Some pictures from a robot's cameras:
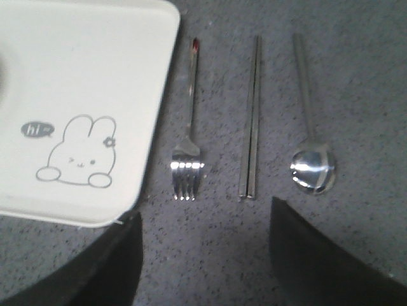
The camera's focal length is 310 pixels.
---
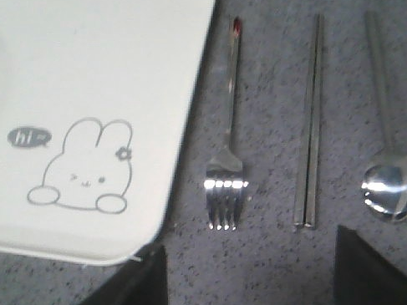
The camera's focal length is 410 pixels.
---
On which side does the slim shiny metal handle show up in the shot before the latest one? right
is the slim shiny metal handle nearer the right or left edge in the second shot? right
